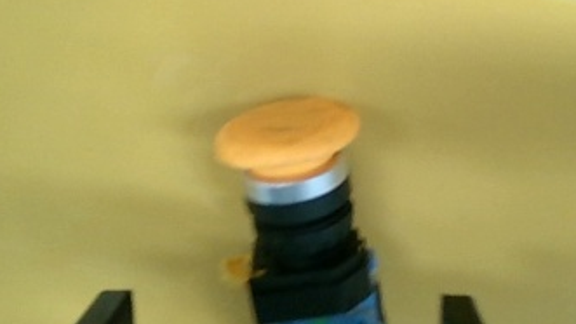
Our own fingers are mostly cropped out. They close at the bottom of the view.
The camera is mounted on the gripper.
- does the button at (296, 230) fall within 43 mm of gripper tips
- Yes.
